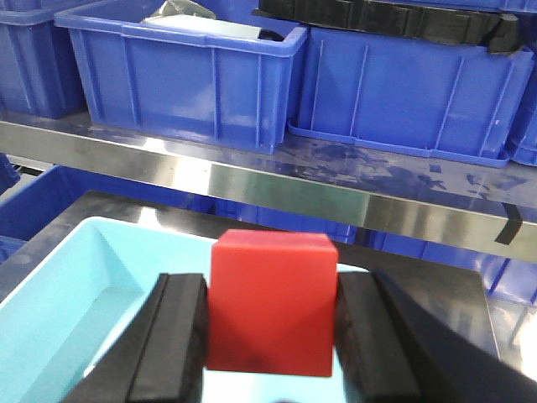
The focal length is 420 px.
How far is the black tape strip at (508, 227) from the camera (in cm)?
54.6
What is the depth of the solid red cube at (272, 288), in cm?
11.6
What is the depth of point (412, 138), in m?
0.674
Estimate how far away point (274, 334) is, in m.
0.113
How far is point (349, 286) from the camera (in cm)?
10.5
